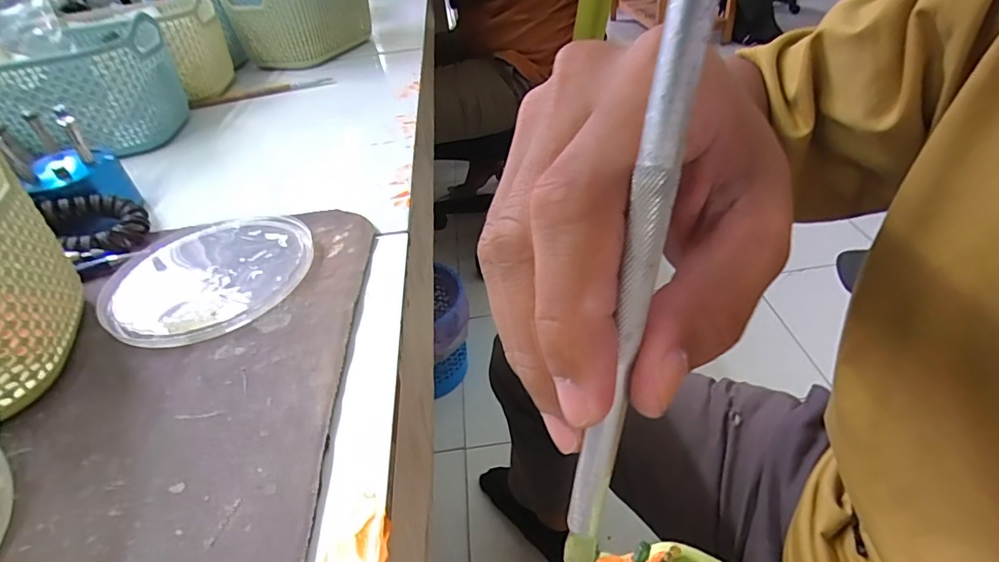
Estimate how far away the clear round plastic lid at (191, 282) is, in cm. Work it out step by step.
Endpoints: (96, 317), (313, 244)
Real size: about 12.2 cm
Apparent size = sqrt((313 - 96)^2 + (317 - 244)^2) = 229 px
Focal length: about 500 px
Distance = focal length * real size / apparent size = 500 * 12.2 / 229 = 26.6 cm
